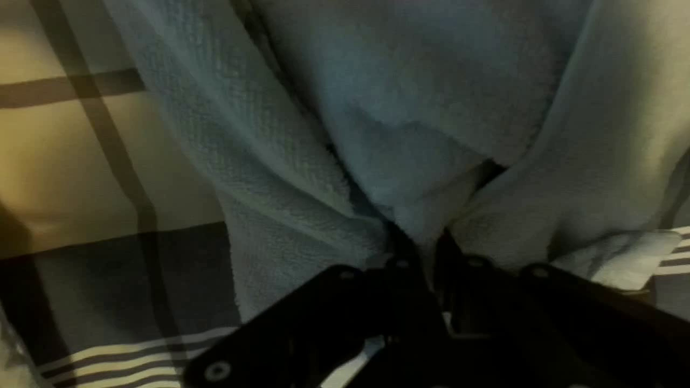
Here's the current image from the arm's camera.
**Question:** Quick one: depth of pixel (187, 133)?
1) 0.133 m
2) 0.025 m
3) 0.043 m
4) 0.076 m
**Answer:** 1

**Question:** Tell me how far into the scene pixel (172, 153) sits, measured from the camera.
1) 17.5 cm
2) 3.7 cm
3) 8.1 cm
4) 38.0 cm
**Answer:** 1

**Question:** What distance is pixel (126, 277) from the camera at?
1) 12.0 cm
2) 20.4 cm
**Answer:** 2

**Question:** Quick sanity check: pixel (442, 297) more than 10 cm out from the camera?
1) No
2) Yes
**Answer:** 2

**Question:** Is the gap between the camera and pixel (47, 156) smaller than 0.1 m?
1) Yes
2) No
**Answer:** 2

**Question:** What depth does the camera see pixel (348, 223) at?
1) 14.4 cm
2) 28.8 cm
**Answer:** 1

